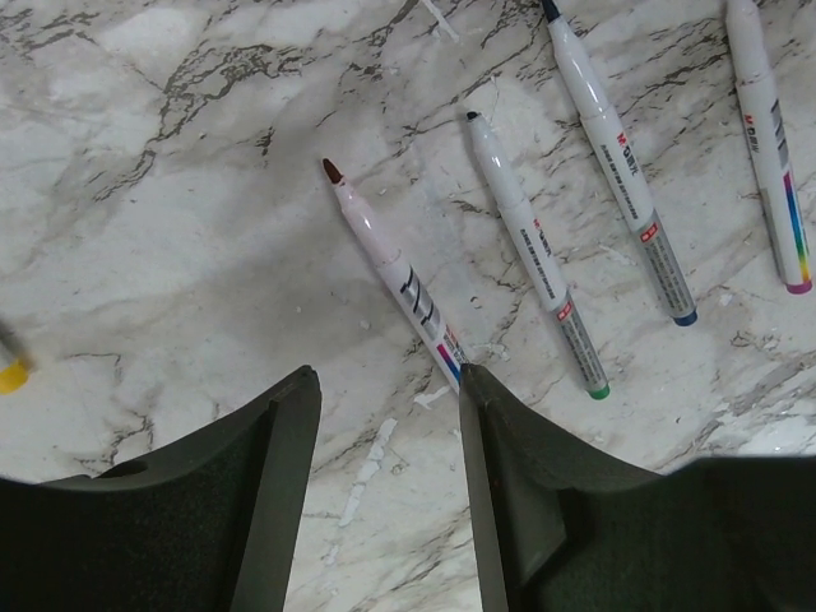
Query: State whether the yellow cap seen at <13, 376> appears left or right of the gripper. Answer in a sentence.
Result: Measured against the claw, the yellow cap seen at <13, 376> lies left.
